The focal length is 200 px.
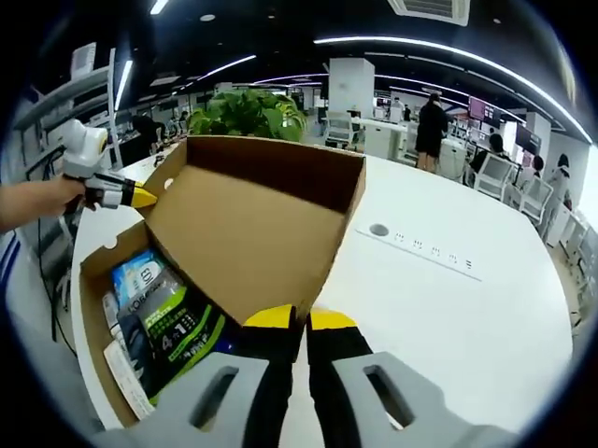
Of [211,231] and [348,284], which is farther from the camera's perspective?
[348,284]

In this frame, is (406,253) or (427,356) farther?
(406,253)

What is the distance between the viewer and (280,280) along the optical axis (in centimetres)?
15.4

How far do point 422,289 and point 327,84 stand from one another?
6.108 m

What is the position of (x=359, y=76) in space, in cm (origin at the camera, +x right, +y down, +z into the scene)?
(159.8, -387.7, 404.3)

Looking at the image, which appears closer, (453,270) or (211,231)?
(211,231)

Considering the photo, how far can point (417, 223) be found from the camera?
40.1 cm

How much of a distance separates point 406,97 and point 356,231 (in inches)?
260.62

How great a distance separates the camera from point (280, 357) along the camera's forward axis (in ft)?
0.204

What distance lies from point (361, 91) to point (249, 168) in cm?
555.9

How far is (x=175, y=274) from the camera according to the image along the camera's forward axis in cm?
21.1

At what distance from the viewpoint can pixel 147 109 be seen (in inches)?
159.18

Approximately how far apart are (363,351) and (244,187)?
0.200 metres

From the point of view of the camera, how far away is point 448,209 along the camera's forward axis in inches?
17.93

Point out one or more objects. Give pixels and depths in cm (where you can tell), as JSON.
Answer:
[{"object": "blue-and-white pack", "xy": [140, 273], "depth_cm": 22.5}, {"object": "green-and-black soft pack", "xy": [178, 336], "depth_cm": 13.5}, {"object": "box", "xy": [90, 307]}, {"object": "lid", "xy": [253, 232], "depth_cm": 18.3}, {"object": "tabletop", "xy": [467, 327]}, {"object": "socket strip", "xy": [424, 252], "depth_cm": 32.0}]

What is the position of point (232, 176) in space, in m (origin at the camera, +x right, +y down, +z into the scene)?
(-0.084, -0.055, 0.232)

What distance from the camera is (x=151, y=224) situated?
236 millimetres

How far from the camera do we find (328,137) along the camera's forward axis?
3110 mm
